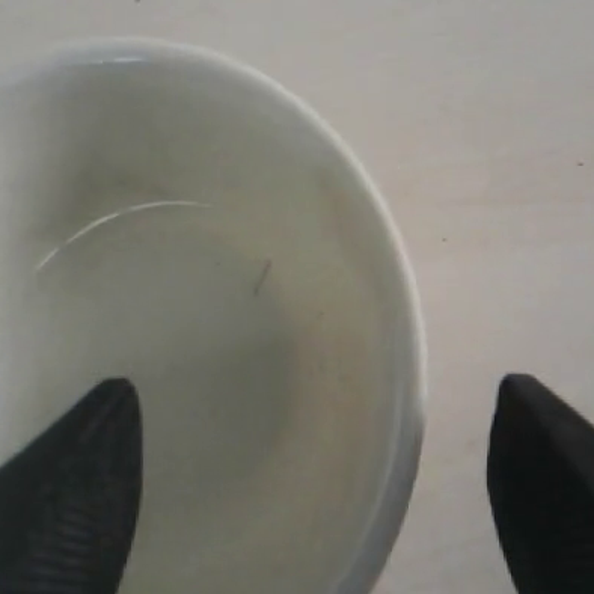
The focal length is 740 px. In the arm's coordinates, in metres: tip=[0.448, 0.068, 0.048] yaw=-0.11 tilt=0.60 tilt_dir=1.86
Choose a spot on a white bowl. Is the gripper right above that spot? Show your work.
White bowl: pixel (133, 210)
Spot straight below the gripper: (361, 417)
Gap right in the picture ≈ -0.053 m
Gap up in the picture ≈ 0.046 m
Picture right, in the arm's axes = (cos(yaw), sin(yaw)) = (cos(-0.11), sin(-0.11)) = (0.994, -0.110)
Picture up, in the arm's axes = (-sin(yaw), cos(yaw)) = (0.110, 0.994)
Move = gap right * picture right + gap up * picture up = -0.053 * (0.994, -0.110) + 0.046 * (0.110, 0.994) = (-0.048, 0.052) m
New position = tip + move = (0.448, 0.068) + (-0.048, 0.052) = (0.400, 0.120) m
Distance to move = sqrt((-0.048)^2 + 0.052^2) = 0.071 m
Lined up (within 0.02 m)? 0.071 >= 0.02, so no
